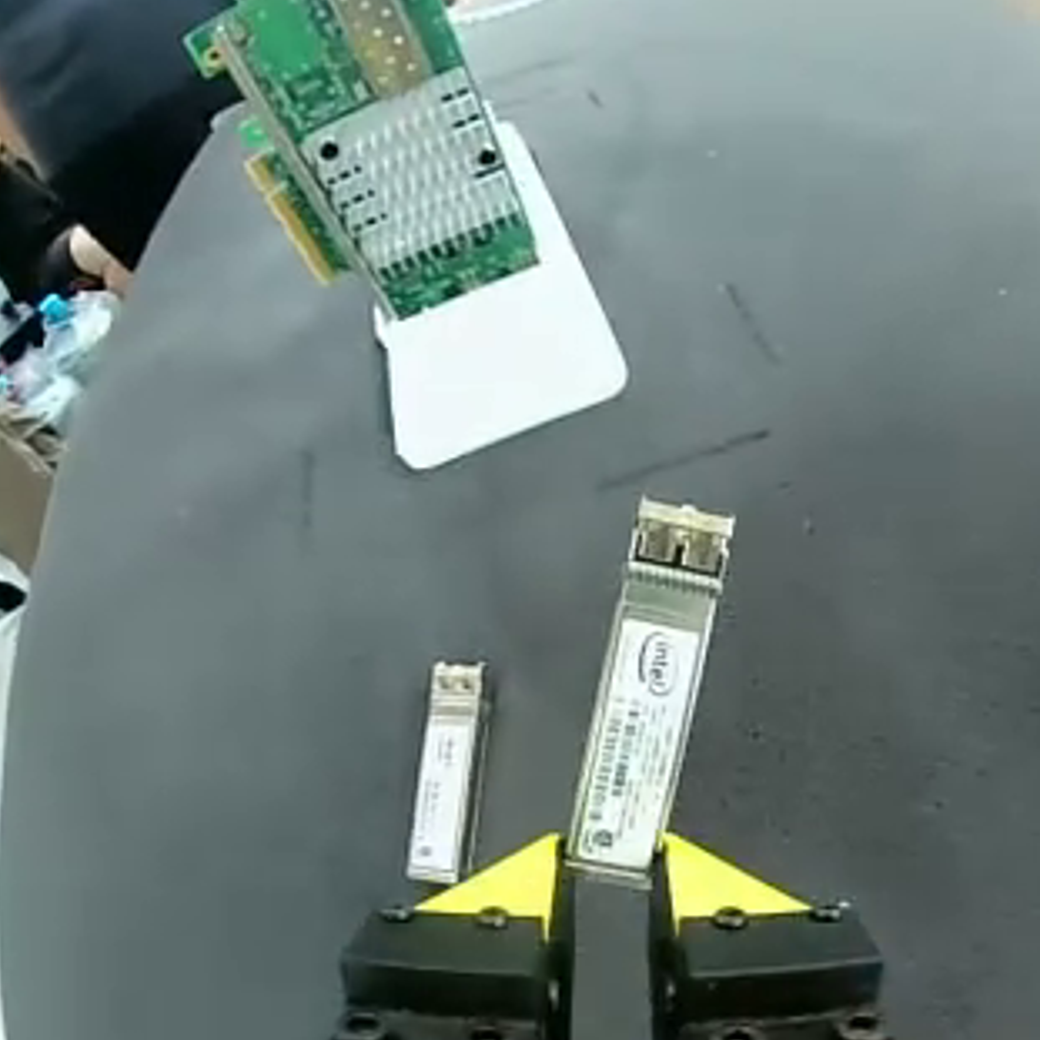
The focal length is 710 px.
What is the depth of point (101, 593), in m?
0.241
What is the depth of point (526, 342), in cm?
23.8
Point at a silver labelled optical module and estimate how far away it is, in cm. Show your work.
Pixel: (683, 546)
Opposite edges: (608, 875), (688, 509)
Size in the image = √((688 - 608)² + (875 - 509)²) = 375 px
Physical size ≈ 5.6 cm
Distance from the camera = focal length · physical size / size in the image = 710 · 5.6 / 375 = 10.6 cm
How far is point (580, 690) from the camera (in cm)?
17.6
